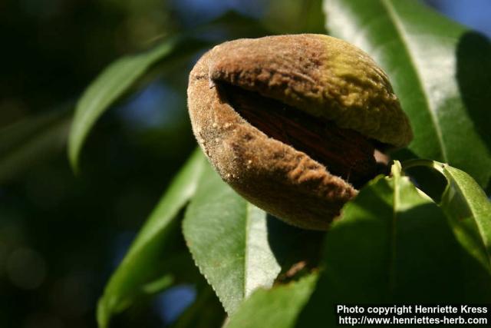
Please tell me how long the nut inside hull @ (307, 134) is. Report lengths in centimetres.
2.9cm
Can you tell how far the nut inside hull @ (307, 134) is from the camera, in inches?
6.1in
